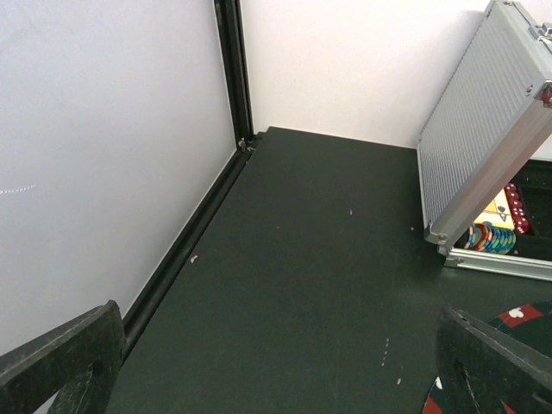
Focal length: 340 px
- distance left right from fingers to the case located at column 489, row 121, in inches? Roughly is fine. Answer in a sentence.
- The lateral offset of the case from the gripper fingertips is 8in right.
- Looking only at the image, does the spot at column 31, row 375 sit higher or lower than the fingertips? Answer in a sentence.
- The spot at column 31, row 375 is lower in the image.
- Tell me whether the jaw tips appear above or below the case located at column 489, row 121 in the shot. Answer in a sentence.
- The jaw tips appear below the case located at column 489, row 121 in the shot.
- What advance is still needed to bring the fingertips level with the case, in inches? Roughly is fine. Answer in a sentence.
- Along the gripper's pointing direction, the case lies ahead of the fingertips by 10in.
